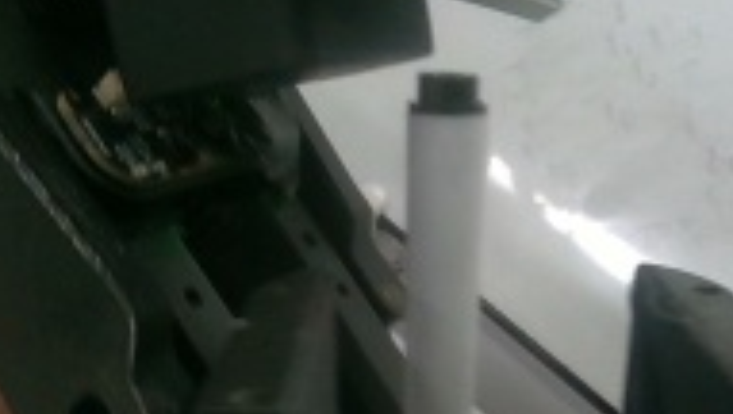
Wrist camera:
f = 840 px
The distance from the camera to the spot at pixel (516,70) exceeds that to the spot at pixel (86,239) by 6.4 inches.
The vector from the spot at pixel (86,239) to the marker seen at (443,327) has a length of 1.9 inches.
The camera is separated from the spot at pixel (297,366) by 3.0 inches.
